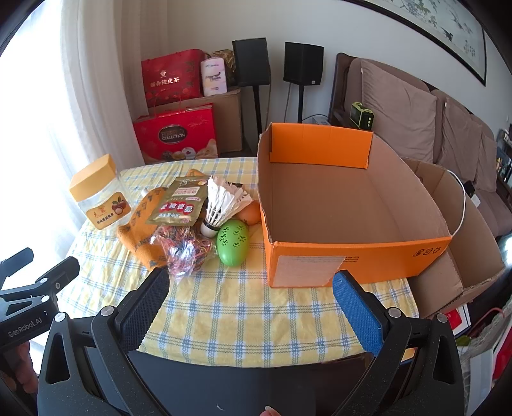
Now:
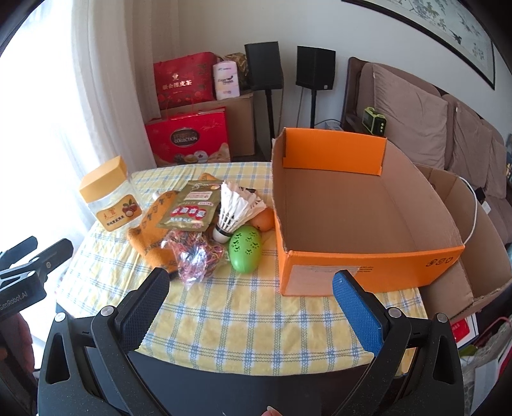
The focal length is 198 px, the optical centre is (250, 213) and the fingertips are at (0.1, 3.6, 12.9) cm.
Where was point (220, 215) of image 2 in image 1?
[207, 210]
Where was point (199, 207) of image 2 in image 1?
[186, 202]
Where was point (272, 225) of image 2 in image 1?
[259, 218]
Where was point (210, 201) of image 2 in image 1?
[198, 196]
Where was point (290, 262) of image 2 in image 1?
[276, 253]
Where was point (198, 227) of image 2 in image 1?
[186, 222]
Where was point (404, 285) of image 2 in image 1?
[392, 275]
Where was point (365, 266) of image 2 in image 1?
[350, 256]
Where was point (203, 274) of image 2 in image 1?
[192, 268]
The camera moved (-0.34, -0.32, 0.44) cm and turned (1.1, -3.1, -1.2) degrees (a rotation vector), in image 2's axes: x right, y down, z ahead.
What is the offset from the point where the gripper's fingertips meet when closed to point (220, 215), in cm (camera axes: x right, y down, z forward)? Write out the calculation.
Match in image 1: (207, 210)
Lens distortion: small
With the camera's turn undone = (207, 210) rotated by (-1.1, 3.1, 1.2) degrees = (218, 213)
Disparity in x = 218 - 220 = -2 px, too small to triangulate
Depth by eye ≈ 26.3 cm
Right of the camera = (x - centre x) * depth / focal length = (220 - 250) * 26.3 / 198 = -4.0 cm
Down from the camera = (y - centre y) * depth / focal length = (215 - 213) * 26.3 / 198 = 0.3 cm
Offset = (right, down, depth) - fingertips = (-4.0, 0.3, 26.3) - (0.1, 3.6, 12.9) = (-4.1, -3.3, 13.4) cm
If I closed now, would that point be between the fingertips? no
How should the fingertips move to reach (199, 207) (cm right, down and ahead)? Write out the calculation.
Match in image 1: (186, 202)
Lens distortion: small
With the camera's turn undone = (186, 202) rotated by (-1.1, 3.1, 1.2) degrees = (198, 205)
Disparity in y = 205 - 207 = -2 px, too small to triangulate
Depth by eye ≈ 28.4 cm
Right of the camera ≈ -7.6 cm
Down from the camera ≈ -0.8 cm
Offset = (right, down, depth) - fingertips = (-7.6, -0.8, 28.4) - (0.1, 3.6, 12.9) = (-7.7, -4.4, 15.5) cm
If I closed now, would that point be between the fingertips? no
